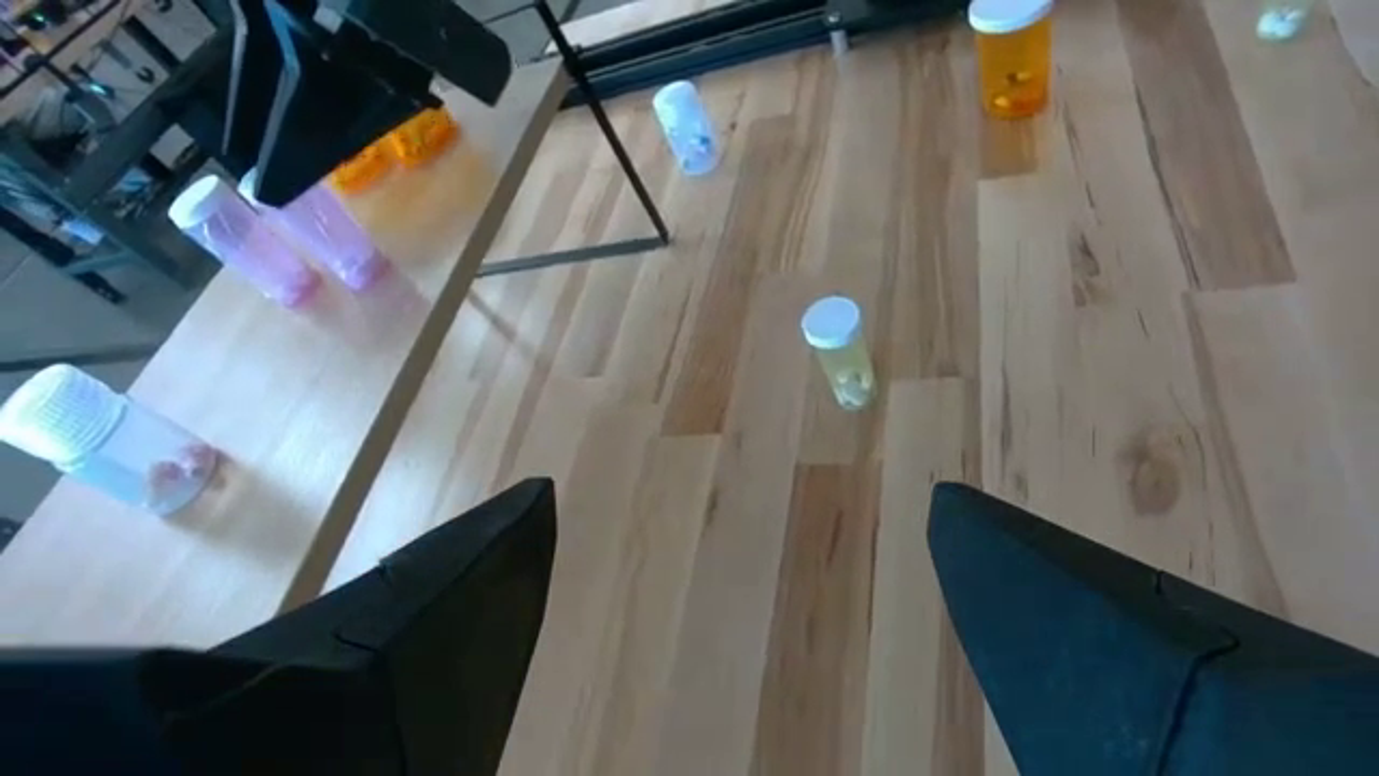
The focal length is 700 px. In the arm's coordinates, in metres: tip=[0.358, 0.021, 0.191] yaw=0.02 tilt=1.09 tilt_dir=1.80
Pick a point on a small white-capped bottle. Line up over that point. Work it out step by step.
Small white-capped bottle: at (74, 423)
Going straight down, the gripper lands: below the image
Offset right in the image ≈ -0.255 m
Offset up in the image ≈ 0.096 m
Image right, in the arm's axes = (cos(yaw), sin(yaw)) = (cos(0.02), sin(0.02)) = (1.000, 0.020)
Image up, in the arm's axes = (-sin(yaw), cos(yaw)) = (-0.020, 1.000)
Move = offset right * image right + offset up * image up = -0.255 * (1.000, 0.020) + 0.096 * (-0.020, 1.000) = (-0.257, 0.091) m
New position = tip + move = (0.358, 0.021) + (-0.257, 0.091) = (0.101, 0.112) m
Length of the move = sqrt((-0.257)^2 + 0.091^2) = 0.273 m
Lined up before moving (within 0.02 m)? 0.273 >= 0.02, so no
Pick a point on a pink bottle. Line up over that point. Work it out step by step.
Pink bottle: at (212, 216)
Going straight down, the gripper lands: below the image
Offset right in the image ≈ -0.239 m
Offset up in the image ≈ 0.200 m
Image right, in the arm's axes = (cos(yaw), sin(yaw)) = (cos(0.02), sin(0.02)) = (1.000, 0.020)
Image up, in the arm's axes = (-sin(yaw), cos(yaw)) = (-0.020, 1.000)
Move = offset right * image right + offset up * image up = -0.239 * (1.000, 0.020) + 0.200 * (-0.020, 1.000) = (-0.243, 0.195) m
New position = tip + move = (0.358, 0.021) + (-0.243, 0.195) = (0.115, 0.216) m
Length of the move = sqrt((-0.243)^2 + 0.195^2) = 0.312 m
Lined up before moving (within 0.02 m)? 0.312 >= 0.02, so no
